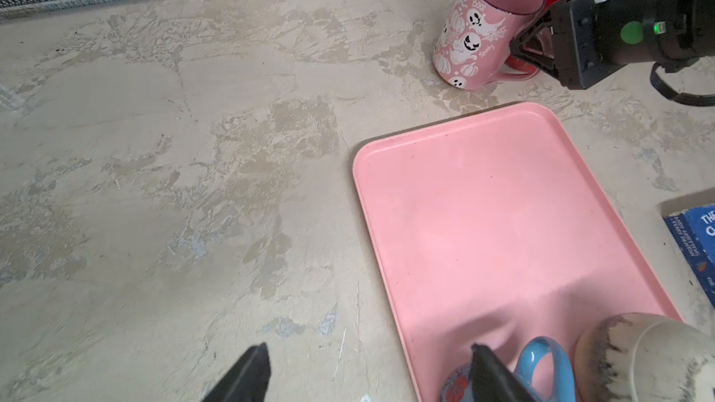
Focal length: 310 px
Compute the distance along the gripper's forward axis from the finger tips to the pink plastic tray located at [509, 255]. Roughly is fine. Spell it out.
eighteen centimetres
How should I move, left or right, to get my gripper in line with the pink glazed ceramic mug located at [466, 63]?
right
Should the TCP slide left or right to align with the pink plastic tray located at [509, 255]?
right
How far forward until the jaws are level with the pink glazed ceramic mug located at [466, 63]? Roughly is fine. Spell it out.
thirty-one centimetres
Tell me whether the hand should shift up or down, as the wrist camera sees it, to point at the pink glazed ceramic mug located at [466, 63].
up
